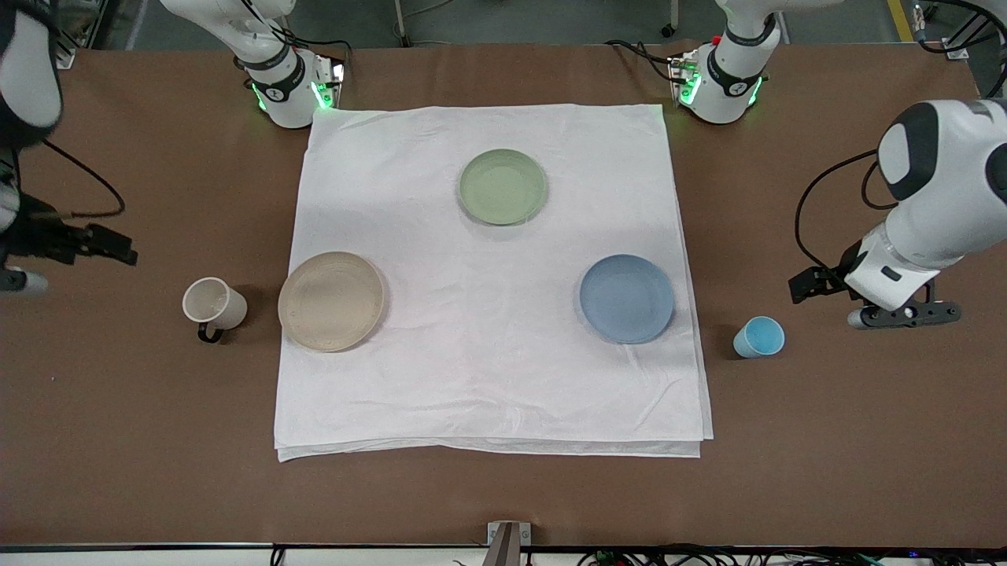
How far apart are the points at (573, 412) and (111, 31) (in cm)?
290.7
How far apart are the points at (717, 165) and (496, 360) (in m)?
0.703
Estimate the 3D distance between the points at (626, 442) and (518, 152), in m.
0.691
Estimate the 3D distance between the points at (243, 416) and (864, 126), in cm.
157.2
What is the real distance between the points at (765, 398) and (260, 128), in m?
1.316
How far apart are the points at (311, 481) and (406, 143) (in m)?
0.772
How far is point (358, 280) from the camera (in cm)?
113.7
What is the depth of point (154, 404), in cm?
105.7
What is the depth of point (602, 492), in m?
0.984
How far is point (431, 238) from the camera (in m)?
1.174
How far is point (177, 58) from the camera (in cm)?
137.6
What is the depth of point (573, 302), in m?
1.114
